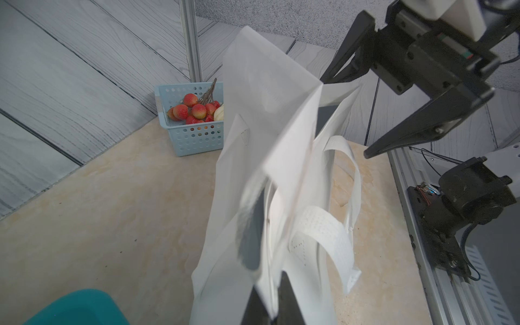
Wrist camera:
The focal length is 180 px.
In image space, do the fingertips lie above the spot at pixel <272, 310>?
yes
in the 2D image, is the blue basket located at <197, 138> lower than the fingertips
no
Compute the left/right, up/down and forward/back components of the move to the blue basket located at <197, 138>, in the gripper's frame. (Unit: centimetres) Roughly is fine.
left by 15 centimeters, then down by 4 centimeters, then forward by 34 centimeters
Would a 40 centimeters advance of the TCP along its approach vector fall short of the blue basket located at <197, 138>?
no
